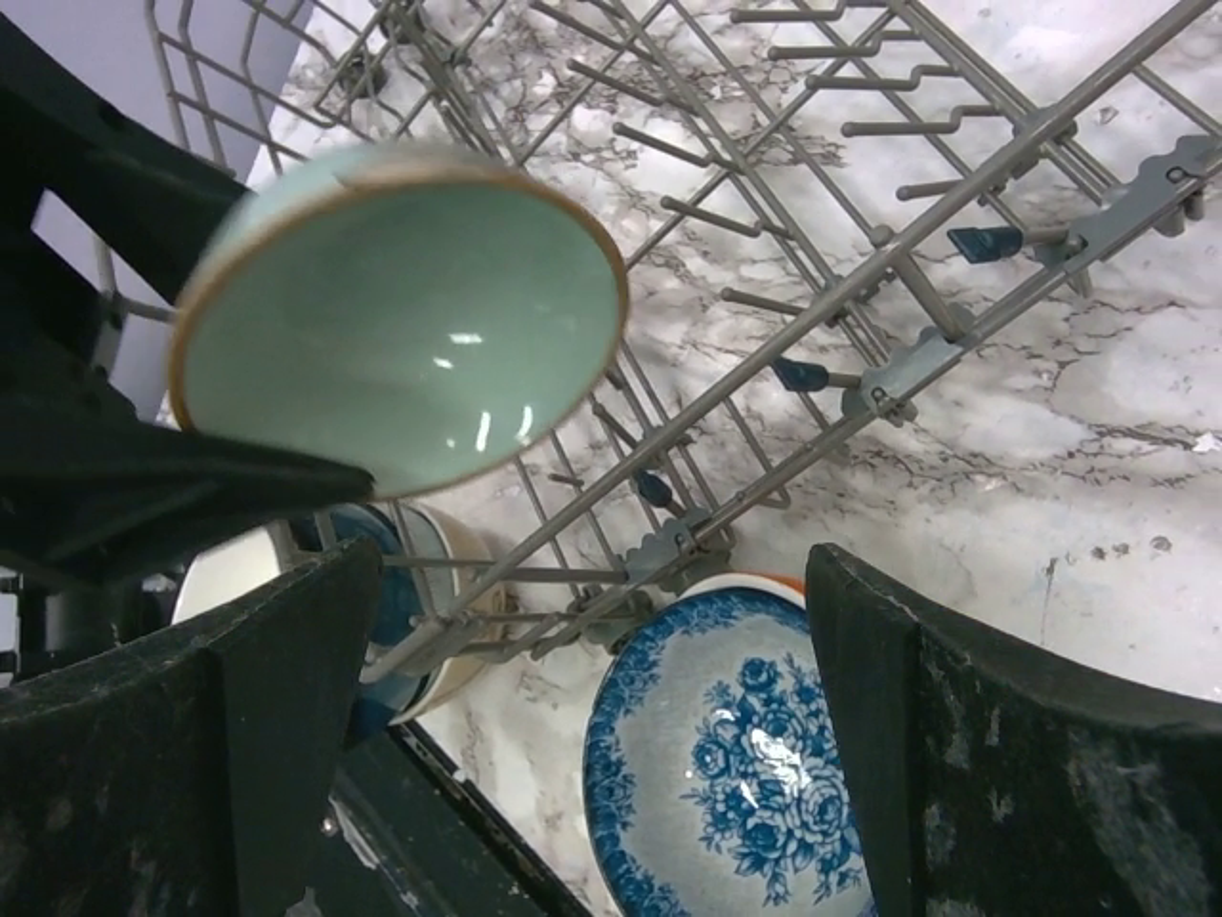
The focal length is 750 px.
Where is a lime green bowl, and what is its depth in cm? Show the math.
Position in the image: (405, 310)
Opposite edges: (208, 249), (595, 383)
Span in pixels = sqrt((595 - 208)**2 + (383 - 249)**2) = 410 px
True span ~ 10.9 cm
Depth = focal length * true span / span in pixels = 750 * 10.9 / 410 = 19.9 cm
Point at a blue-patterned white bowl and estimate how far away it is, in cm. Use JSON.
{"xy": [718, 812], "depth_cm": 27.8}
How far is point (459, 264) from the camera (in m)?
0.192
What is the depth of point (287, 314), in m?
0.177
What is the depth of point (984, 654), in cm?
8.8
